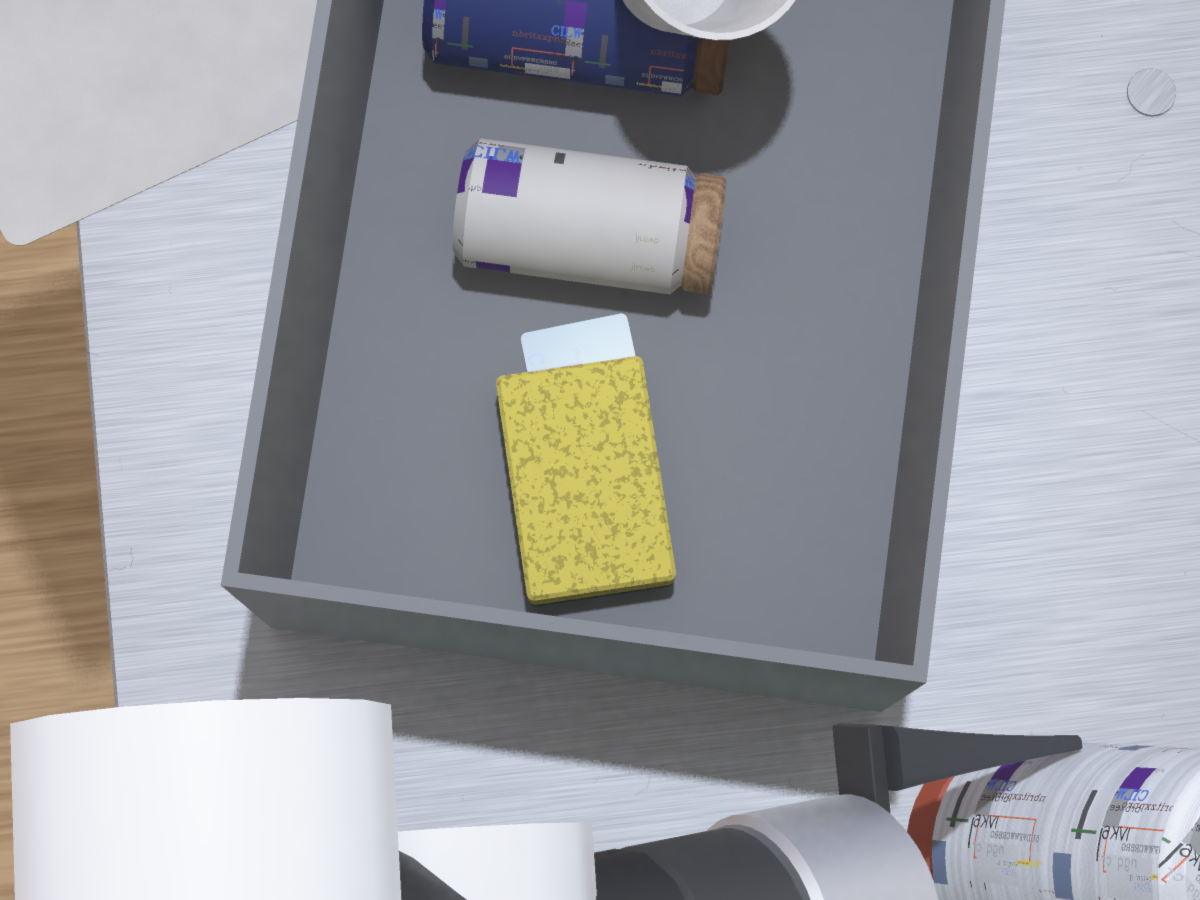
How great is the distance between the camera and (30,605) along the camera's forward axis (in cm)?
218.1

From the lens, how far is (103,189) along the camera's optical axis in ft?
4.188

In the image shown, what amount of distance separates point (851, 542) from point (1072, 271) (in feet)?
0.586

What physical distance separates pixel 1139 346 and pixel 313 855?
30.32 inches

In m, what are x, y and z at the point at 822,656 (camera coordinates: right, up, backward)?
(0.094, -0.087, -1.066)

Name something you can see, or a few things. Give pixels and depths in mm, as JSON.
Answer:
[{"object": "coin", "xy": [1151, 92], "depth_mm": 1286}, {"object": "sponge", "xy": [585, 481], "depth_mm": 1219}]

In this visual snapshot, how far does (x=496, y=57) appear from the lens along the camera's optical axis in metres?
1.236

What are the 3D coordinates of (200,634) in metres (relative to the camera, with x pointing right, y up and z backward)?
(-0.195, -0.090, -1.239)

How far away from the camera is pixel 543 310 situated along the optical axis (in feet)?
4.145

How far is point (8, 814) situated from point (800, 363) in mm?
1131

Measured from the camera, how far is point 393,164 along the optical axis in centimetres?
127.6

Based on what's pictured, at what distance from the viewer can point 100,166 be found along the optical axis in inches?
50.34

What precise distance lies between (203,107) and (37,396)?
3.220 ft

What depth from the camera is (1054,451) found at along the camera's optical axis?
125.6 centimetres

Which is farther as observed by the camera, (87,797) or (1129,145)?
(1129,145)

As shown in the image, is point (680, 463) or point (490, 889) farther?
point (680, 463)

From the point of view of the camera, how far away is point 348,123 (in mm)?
1223

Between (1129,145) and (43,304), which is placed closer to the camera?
(1129,145)
